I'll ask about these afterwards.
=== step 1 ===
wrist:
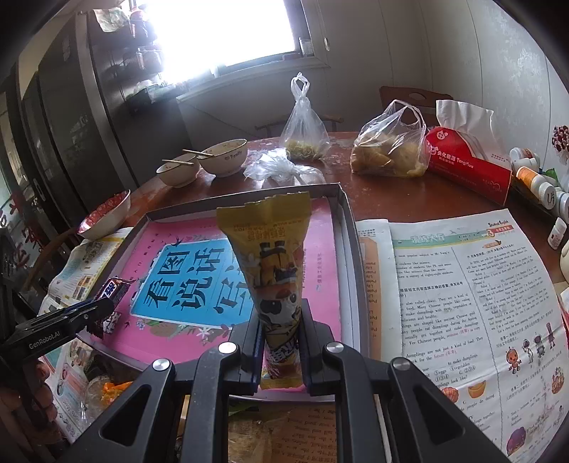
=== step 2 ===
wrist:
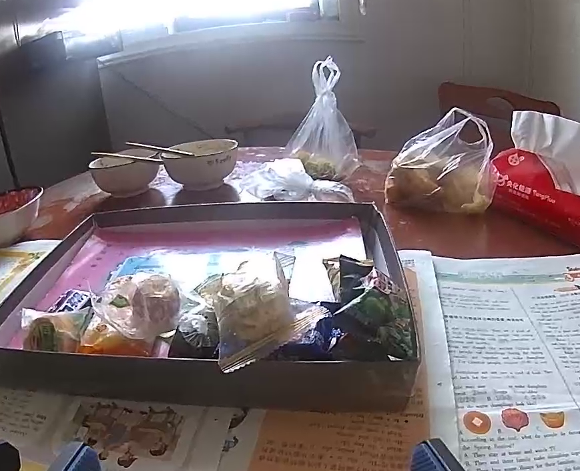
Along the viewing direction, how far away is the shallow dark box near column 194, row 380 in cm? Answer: 21.4 centimeters.
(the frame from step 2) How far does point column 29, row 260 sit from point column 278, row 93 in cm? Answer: 112.1 centimeters.
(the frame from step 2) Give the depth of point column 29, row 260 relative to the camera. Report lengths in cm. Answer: 41.7 centimeters.
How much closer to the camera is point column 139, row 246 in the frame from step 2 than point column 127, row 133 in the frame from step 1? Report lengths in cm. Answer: 29.7 centimeters.
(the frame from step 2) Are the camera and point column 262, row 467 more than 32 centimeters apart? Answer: Nope.
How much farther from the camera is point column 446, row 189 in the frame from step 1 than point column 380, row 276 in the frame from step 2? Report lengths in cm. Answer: 3.9 centimeters.
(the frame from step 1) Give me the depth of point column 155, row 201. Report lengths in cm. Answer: 44.8 centimeters.
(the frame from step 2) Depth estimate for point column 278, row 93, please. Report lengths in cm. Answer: 137.4 centimeters.
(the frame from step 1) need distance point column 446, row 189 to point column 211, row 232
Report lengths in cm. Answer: 37.0 centimeters.
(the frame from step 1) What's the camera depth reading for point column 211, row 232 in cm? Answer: 27.7 centimeters.
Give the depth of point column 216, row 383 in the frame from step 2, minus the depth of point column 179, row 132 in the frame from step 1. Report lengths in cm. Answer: -86.1 centimeters.
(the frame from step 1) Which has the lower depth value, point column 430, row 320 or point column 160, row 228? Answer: Point column 430, row 320.
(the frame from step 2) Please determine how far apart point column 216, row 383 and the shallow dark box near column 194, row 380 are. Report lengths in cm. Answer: 1.2 centimeters.
